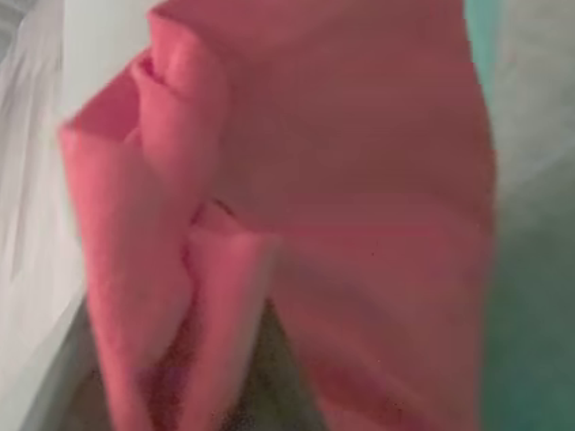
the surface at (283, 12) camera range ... 11.5 centimeters
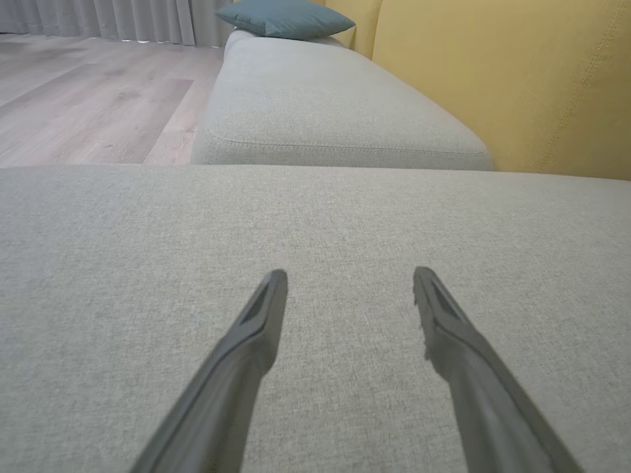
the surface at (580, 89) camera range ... 48.2 centimeters
